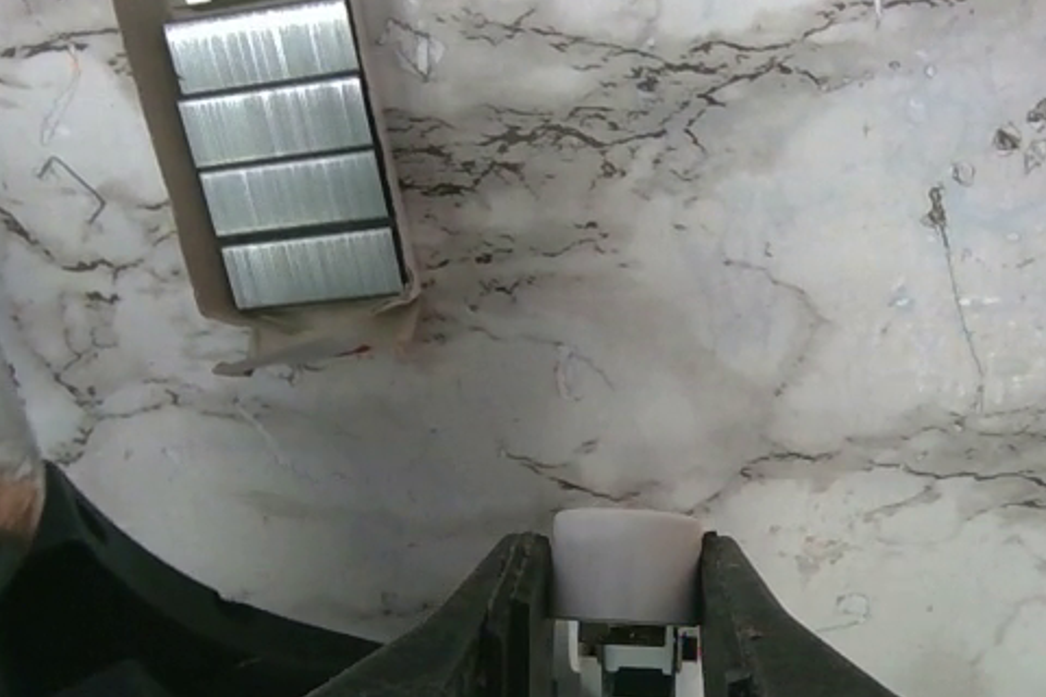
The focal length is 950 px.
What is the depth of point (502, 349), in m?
0.19
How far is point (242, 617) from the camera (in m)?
0.16
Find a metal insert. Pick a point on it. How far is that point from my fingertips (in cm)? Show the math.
Where the fingertips would meet: pixel (625, 554), depth ≈ 14.9 cm
Metal insert: pixel (271, 46), depth ≈ 16.3 cm
Forward = object depth - fingertip depth = 16.3 - 14.9 = 1.4 cm
Right of the fingertips ≈ -6.2 cm
Down from the fingertips ≈ -8.6 cm
Straight-line distance = √(forward² + right² + down²) = √(1.4² + (-6.2)² + (-8.6)²) = 10.7 cm
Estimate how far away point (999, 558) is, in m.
0.20
